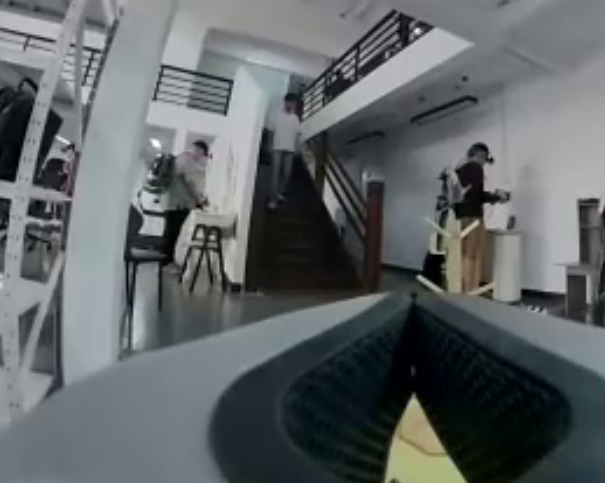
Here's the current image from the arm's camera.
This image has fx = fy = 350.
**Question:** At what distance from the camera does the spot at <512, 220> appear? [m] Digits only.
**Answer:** 3.66

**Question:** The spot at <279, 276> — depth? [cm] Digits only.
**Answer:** 434

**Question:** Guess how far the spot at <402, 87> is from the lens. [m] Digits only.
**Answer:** 3.78

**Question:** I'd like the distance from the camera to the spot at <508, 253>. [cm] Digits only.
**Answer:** 334

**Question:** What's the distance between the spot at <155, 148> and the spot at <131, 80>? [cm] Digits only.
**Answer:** 658

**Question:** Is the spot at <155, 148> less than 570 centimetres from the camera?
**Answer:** No.

